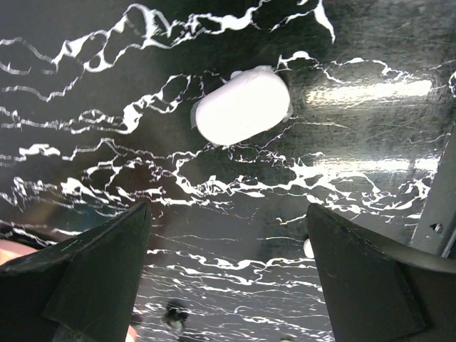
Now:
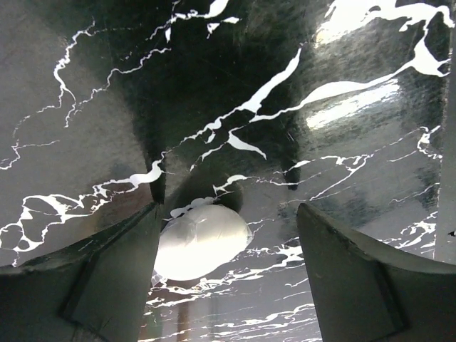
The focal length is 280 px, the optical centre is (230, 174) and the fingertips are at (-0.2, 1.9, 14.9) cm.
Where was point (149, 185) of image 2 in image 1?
[233, 33]
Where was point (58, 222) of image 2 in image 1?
[138, 46]
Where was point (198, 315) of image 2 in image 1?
[181, 230]
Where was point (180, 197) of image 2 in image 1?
[249, 58]
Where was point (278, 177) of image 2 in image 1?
[333, 69]
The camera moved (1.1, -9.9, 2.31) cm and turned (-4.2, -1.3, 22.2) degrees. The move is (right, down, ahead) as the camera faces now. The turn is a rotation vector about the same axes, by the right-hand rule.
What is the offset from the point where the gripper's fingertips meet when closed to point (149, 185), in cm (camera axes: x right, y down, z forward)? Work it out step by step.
Match in image 1: (233, 33)
Lens distortion: small
Without the rotation = (233, 33) rotated by (4.2, 1.3, -22.2) degrees = (180, 16)
Shift in y = 16 − 185 = -169 px
Pixels from centre = 16 − 174 = -158 px
Depth = (focal length × move down − pixels from centre × move ahead) ÷ shift = (280 × (-9.9) − (-158) × 2.31) ÷ (-169) = (-2772 − (-364.98)) ÷ (-169) = -2407.02 ÷ (-169) = 14.2 cm
Right of the camera = (x − centre x) × depth ÷ focal length = (149 − 230) × 14.2 ÷ 280 = -4.1 cm
Down from the camera = (y − centre y) × depth ÷ focal length = (185 − 174) × 14.2 ÷ 280 = 0.6 cm
Offset = (right, down, depth) − fingertips = (-4.1, 0.6, 14.2) − (-0.2, 1.9, 14.9) = (-3.9, -1.3, -0.7) cm
Between the fingers? maybe
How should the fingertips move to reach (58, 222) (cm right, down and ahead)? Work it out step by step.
Match in image 1: (138, 46)
Lens distortion: small
Without the rotation = (138, 46) rotated by (4.2, 1.3, -22.2) degrees = (96, 67)
Shift in y = 67 − 222 = -155 px
Pixels from centre = 67 − 174 = -107 px
Depth = (focal length × move down − pixels from centre × move ahead) ÷ shift = (280 × (-9.9) − (-107) × 2.31) ÷ (-155) = (-2772 − (-247.17)) ÷ (-155) = -2524.83 ÷ (-155) = 16.3 cm
Right of the camera ≈ -10.2 cm
Down from the camera ≈ 2.9 cm
Offset = (right, down, depth) − fingertips = (-10.2, 2.9, 16.3) − (-0.2, 1.9, 14.9) = (-10.0, 1.0, 1.4) cm
Between the fingers? no
